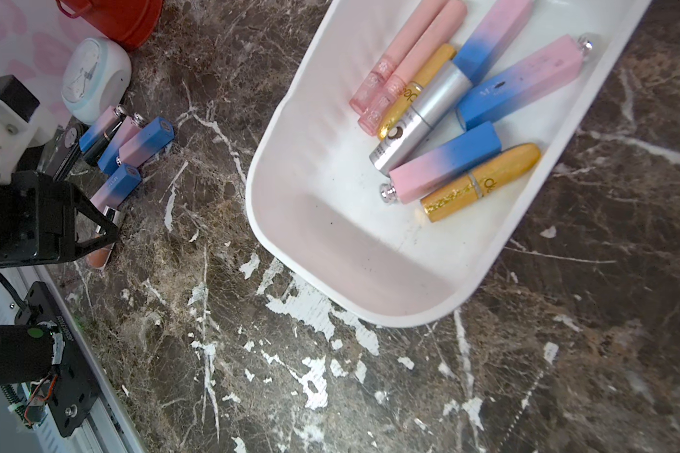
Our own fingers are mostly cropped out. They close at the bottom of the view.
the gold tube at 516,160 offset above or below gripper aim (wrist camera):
Up by 5 cm
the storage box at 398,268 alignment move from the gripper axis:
Right by 6 cm and down by 2 cm
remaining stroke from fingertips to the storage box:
15 cm
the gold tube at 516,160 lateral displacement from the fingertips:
Right by 12 cm
